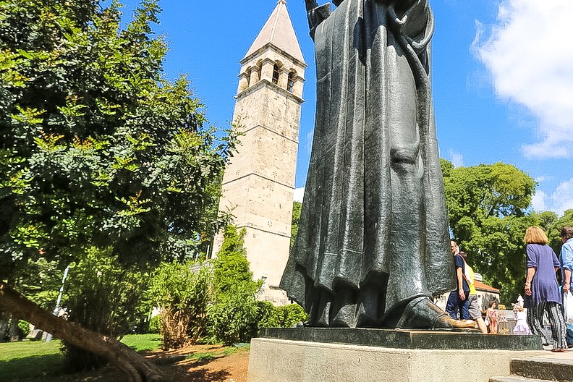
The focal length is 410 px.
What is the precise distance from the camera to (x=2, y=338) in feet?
76.7

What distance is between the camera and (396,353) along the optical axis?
2610 mm

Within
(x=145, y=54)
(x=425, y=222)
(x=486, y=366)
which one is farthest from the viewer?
(x=145, y=54)

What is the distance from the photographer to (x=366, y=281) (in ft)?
11.8

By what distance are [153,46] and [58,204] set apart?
11.8 ft

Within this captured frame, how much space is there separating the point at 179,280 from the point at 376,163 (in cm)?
883

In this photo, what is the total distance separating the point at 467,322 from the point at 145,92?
19.8 feet

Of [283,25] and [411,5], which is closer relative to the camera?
[411,5]

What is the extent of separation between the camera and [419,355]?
253 cm

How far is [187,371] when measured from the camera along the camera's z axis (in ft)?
25.4

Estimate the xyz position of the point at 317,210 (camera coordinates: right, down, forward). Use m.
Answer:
(0.36, 0.20, 4.43)

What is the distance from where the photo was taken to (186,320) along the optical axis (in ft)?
37.9

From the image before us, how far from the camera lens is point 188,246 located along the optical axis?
25.2ft

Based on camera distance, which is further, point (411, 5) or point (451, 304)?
point (451, 304)

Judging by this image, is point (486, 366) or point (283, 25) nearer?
point (486, 366)

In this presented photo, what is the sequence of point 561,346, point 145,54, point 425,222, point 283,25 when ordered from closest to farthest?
point 425,222 → point 561,346 → point 145,54 → point 283,25

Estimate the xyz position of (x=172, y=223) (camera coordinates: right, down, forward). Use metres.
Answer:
(-1.99, 0.56, 7.72)

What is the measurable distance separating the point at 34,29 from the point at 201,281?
7.14 meters

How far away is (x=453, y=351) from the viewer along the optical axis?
2727 millimetres

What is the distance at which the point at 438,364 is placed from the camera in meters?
2.61

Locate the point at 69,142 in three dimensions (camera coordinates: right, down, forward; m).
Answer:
(-3.16, -0.75, 6.49)

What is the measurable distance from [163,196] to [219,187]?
3429 millimetres

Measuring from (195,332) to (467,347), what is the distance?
9.85m
